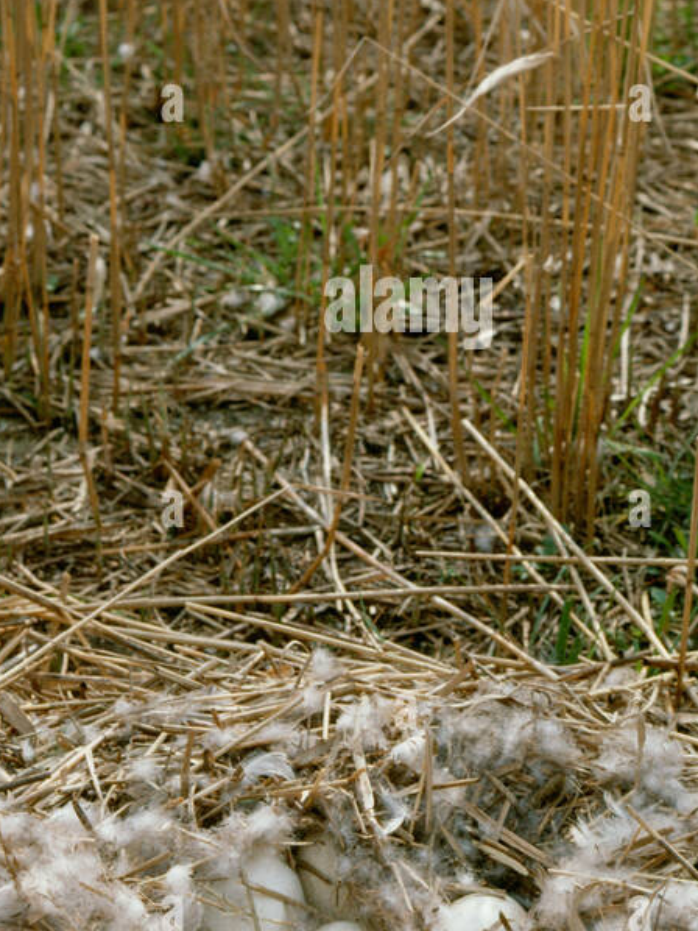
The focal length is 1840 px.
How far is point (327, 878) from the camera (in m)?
1.356
